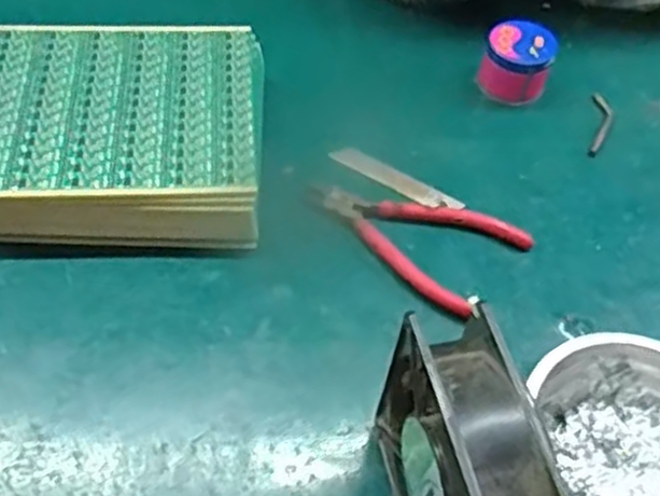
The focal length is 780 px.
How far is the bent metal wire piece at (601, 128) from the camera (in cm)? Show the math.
Edge pixels: (598, 92), (594, 157)
Actual size ≈ 5.0 cm
Size in pixels = sqrt((598 - 594)^2 + (157 - 92)^2) = 65 px
Depth = focal length * actual size / size in pixels = 780 * 5.0 / 65 = 60.0 cm
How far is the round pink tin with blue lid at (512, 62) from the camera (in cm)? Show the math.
Edge pixels: (529, 21), (505, 104)
Actual size ≈ 6.9 cm
Size in pixels = sqrt((529 - 505)^2 + (104 - 21)^2) = 86 px
Depth = focal length * actual size / size in pixels = 780 * 6.9 / 86 = 62.6 cm
